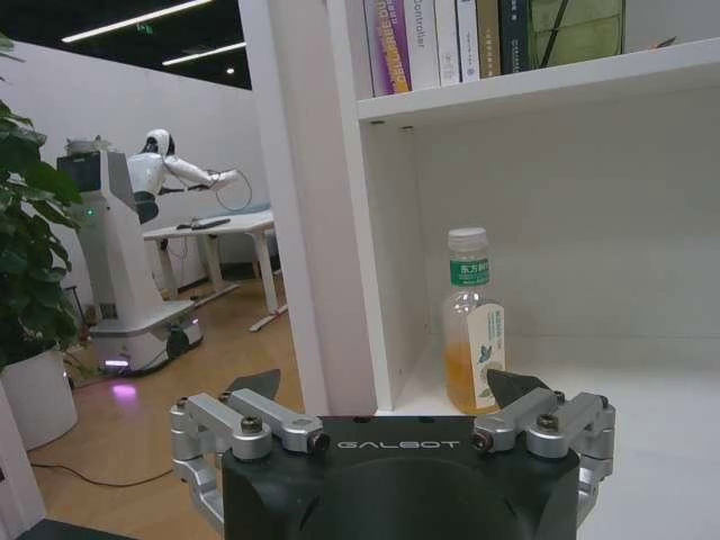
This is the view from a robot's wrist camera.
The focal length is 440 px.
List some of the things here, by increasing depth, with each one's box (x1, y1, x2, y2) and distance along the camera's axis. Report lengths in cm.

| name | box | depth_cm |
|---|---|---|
| book | [501, 0, 531, 74] | 42.8 |
| book | [457, 0, 480, 82] | 43.2 |
| book | [477, 0, 502, 79] | 43.6 |
| book | [435, 0, 460, 86] | 43.8 |
| book | [404, 0, 440, 90] | 45.1 |
| plastic tea bottle | [442, 227, 505, 415] | 46.2 |
| green bag | [530, 0, 626, 69] | 46.3 |
| book | [364, 0, 412, 96] | 46.4 |
| green potted plant | [0, 100, 80, 449] | 185.8 |
| white humanoid robot | [128, 129, 242, 224] | 274.9 |
| white table | [143, 210, 287, 332] | 313.1 |

